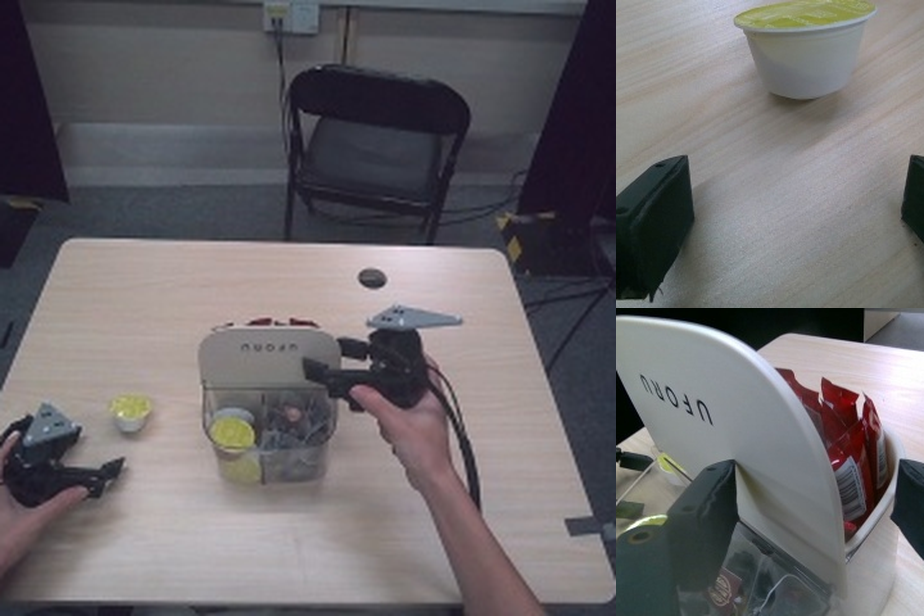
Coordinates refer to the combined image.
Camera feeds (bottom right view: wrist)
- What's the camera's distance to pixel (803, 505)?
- 88 mm.
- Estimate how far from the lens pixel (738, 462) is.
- 89 mm.
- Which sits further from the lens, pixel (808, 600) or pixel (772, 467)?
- Pixel (808, 600).
